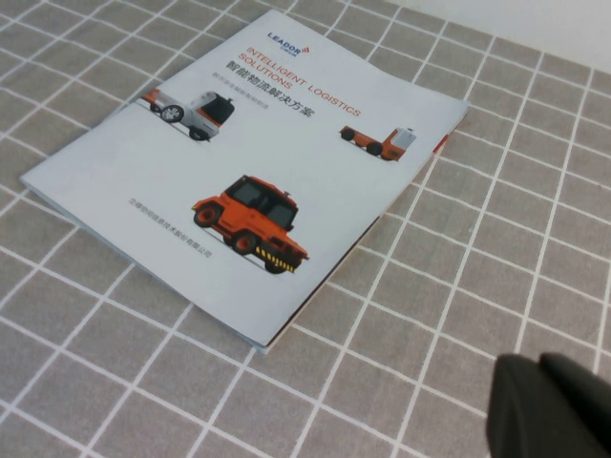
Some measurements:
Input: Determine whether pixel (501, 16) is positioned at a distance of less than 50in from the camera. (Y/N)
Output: Y
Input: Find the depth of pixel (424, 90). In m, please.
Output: Roughly 0.520m.
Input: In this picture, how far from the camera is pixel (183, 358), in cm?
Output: Maybe 33.9cm.
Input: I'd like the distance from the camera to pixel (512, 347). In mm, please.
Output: Looks like 369mm.
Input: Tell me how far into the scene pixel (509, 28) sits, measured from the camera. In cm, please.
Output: Maybe 57.4cm.
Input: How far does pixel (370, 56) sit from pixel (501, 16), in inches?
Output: Around 5.5in, point to point.
